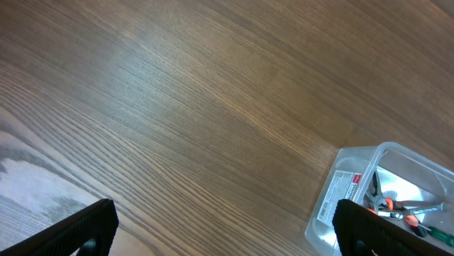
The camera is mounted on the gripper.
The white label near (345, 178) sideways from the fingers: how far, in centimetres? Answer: 16.8 centimetres right
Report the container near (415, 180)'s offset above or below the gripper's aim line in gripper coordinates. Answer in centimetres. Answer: 18.2 centimetres down
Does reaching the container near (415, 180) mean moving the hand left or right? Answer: right
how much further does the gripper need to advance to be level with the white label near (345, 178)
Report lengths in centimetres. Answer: 19.0 centimetres
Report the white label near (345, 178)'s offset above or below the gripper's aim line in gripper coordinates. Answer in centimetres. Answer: 13.4 centimetres down
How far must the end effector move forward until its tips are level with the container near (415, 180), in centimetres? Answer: 24.7 centimetres
